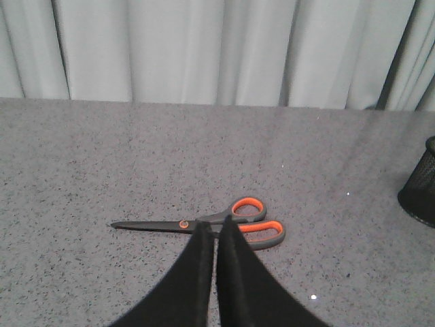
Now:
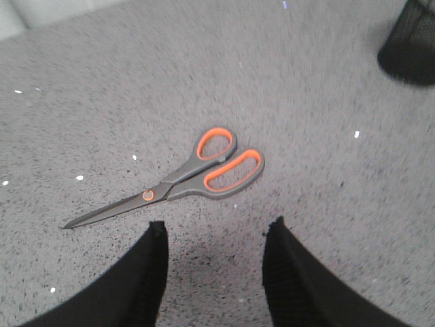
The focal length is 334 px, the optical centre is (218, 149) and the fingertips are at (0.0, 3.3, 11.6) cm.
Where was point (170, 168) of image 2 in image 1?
[206, 214]
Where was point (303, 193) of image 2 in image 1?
[312, 270]
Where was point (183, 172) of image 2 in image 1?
[217, 217]
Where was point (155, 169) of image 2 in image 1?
[194, 211]
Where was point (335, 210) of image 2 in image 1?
[337, 293]
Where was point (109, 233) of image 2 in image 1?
[142, 241]
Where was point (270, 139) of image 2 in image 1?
[293, 222]
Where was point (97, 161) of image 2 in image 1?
[152, 192]
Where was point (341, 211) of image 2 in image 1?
[343, 295]
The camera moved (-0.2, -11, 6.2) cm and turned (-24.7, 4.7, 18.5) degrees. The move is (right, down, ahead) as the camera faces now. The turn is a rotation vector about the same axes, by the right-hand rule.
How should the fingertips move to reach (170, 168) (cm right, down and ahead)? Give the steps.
Same point in image 1: (206, 214)
Lens distortion: small
Corrected for the turn = (206, 214) rotated by (24.7, -4.7, -18.5) degrees = (176, 75)
Parallax in y = 75 - 168 = -93 px
Pixels from centre = 75 - 149 = -74 px
Depth = (focal length · move down - pixels from centre · move ahead) / parallax = (334 · (-11) - (-74) · 6.2) / (-93) = (-3674 - (-458.8)) / (-93) = -3215.2 / (-93) = 34.6 cm
Right of the camera = (x - centre x) · depth / focal length = (170 - 218) · 34.6 / 334 = -5.0 cm
Down from the camera = (y - centre y) · depth / focal length = (168 - 149) · 34.6 / 334 = 2.0 cm
From the fingertips = (right, down, depth) - fingertips = (-5.0, 2.0, 34.6) - (0.0, 3.3, 11.6) = (-5.0, -1.3, 23.0) cm
Between the fingers? no
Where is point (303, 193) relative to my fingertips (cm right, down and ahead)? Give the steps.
Same point in image 1: (312, 270)
Lens distortion: small
Corrected for the turn = (312, 270) rotated by (24.7, -4.7, -18.5) degrees = (289, 93)
Parallax in y = 93 - 193 = -100 px
Pixels from centre = 93 - 149 = -56 px
Depth = (focal length · move down - pixels from centre · move ahead) / parallax = (334 · (-11) - (-56) · 6.2) / (-100) = (-3674 - (-347.2)) / (-100) = -3326.8 / (-100) = 33.3 cm
Right of the camera = (x - centre x) · depth / focal length = (303 - 218) · 33.3 / 334 = 8.5 cm
Down from the camera = (y - centre y) · depth / focal length = (193 - 149) · 33.3 / 334 = 4.4 cm
From the fingertips = (right, down, depth) - fingertips = (8.5, 4.4, 33.3) - (0.0, 3.3, 11.6) = (8.5, 1.1, 21.7) cm
Between the fingers? no
